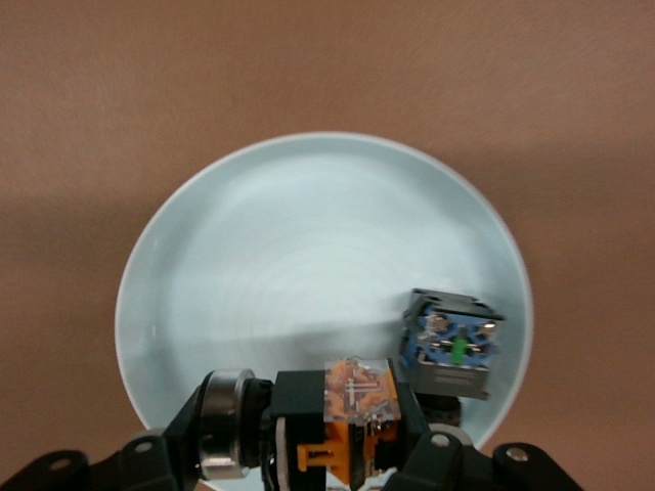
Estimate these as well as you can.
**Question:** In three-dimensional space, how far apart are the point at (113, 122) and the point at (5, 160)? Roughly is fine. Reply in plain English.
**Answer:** Somewhere around 0.05 metres.

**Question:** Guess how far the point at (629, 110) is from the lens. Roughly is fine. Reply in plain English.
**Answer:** The camera is 0.18 metres from the point at (629, 110).

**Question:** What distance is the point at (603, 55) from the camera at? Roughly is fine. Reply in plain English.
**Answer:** 0.17 metres.

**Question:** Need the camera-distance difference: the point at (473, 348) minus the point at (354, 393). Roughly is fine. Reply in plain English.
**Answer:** That's about 0.04 metres.

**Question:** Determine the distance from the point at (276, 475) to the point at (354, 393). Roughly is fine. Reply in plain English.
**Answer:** Approximately 0.03 metres.

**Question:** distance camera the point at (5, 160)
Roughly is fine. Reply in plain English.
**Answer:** Roughly 0.17 metres.

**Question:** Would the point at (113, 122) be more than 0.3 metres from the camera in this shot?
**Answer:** nope

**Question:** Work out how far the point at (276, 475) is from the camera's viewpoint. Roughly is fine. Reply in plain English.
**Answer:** The camera is 0.12 metres from the point at (276, 475).

